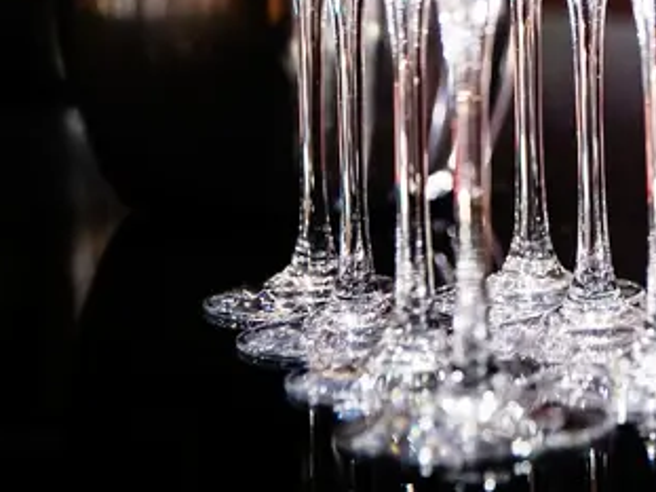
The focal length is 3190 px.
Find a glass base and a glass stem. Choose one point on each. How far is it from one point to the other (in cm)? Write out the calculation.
Glass base: at (484, 421), depth ≈ 81.1 cm
Glass stem: at (469, 163), depth ≈ 83.1 cm
Offset in the image plane ≈ 6.4 cm
Depth offset = 83.1 − 81.1 = 2.0 cm
Distance = √(offset in the image plane² + depth offset²) = √(6.4² + 2.0²) = 6.7 cm
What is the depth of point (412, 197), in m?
0.869
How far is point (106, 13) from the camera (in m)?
1.097
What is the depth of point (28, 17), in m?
1.257
